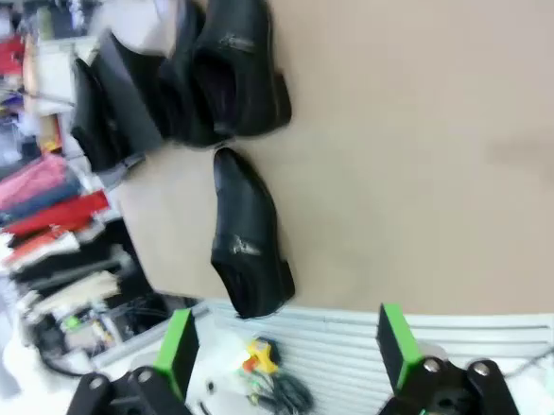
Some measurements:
Range to the spot at pixel 129,129? No need to be exact. Reply in plain English.
=> The distance from the camera to the spot at pixel 129,129 is 64cm.
What's the distance between the spot at pixel 464,181 and the spot at pixel 83,267? No need to be exact. Reply in plain English.
=> The 3D distance between the spot at pixel 464,181 and the spot at pixel 83,267 comes to 202cm.
Given the spot at pixel 464,181 and the spot at pixel 207,40, return the one farther from the camera. Reply in plain English.
=> Checking the spot at pixel 464,181 against the spot at pixel 207,40, the farther from the camera turns out to be the spot at pixel 207,40.
